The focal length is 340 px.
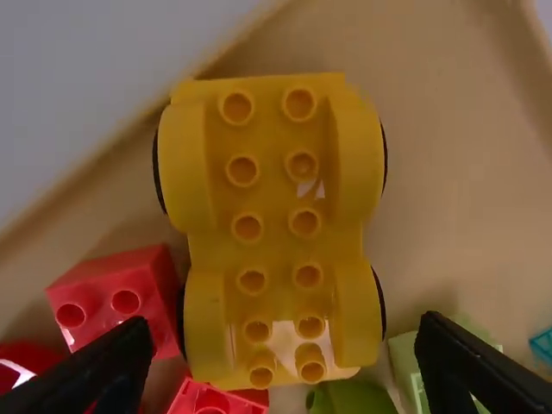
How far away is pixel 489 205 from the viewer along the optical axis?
0.12 m

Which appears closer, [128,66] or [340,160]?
[340,160]

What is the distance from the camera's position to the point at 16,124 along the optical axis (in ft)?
0.34

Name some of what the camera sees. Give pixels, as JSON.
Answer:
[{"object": "light green brick", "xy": [412, 362]}]

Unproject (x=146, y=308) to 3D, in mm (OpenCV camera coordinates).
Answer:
(-42, 30, 102)

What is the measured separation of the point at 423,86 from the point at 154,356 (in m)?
0.12

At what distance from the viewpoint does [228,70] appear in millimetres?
106

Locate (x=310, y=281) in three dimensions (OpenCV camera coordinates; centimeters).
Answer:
(0.8, 2.1, 9.8)

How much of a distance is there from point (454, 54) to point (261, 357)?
116mm

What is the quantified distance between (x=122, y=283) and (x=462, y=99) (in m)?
0.13

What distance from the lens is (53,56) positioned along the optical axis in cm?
10.0

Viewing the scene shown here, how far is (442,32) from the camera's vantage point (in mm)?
109

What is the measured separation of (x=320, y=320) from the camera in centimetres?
10.2

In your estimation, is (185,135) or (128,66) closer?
(185,135)

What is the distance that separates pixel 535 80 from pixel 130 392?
15.5cm

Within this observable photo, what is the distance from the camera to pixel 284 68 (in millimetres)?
107

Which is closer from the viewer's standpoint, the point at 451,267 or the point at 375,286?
the point at 375,286

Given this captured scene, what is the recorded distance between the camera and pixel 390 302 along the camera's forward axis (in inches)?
5.16
